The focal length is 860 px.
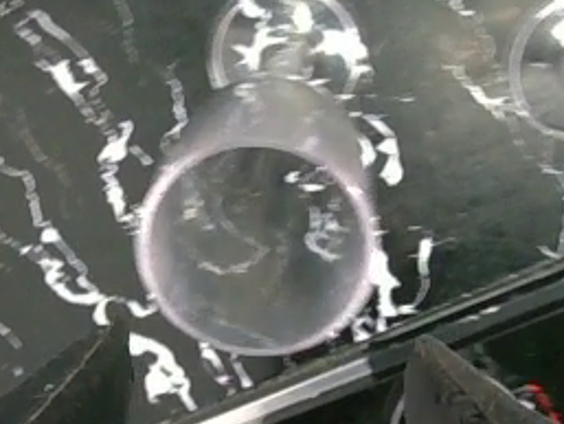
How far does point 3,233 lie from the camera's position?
0.422m

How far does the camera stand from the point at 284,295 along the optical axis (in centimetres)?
21.7

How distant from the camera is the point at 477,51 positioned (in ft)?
1.250

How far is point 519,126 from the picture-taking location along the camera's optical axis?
39.2cm

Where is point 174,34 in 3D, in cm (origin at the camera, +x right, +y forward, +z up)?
(-4.8, 38.3, 7.8)

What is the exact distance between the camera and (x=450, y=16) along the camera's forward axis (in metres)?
0.376

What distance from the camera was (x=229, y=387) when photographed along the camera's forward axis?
45.1 centimetres

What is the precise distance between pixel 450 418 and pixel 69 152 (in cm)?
32.8

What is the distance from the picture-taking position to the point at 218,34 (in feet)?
1.255

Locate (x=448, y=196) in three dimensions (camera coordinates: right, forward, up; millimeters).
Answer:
(78, 407, 7)

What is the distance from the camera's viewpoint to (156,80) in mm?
391

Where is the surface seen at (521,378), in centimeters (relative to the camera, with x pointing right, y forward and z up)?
(12.3, 44.1, -8.6)

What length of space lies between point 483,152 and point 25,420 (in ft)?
1.073

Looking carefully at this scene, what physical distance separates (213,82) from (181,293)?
20.5 cm

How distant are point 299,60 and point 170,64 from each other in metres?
0.058

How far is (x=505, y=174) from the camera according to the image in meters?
0.401
